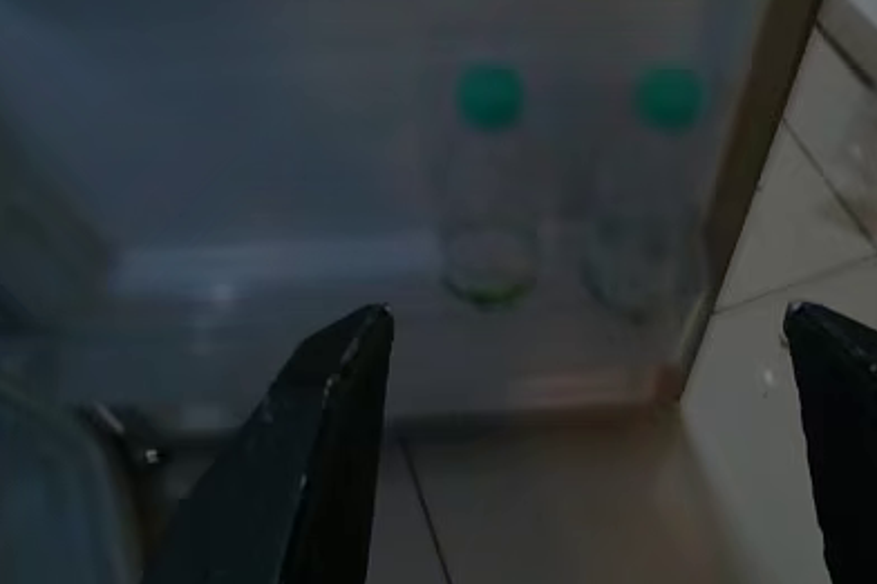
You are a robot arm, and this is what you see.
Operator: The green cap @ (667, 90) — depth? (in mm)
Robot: Approximately 424 millimeters
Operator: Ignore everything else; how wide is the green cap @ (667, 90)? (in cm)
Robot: Approximately 3.0 centimeters
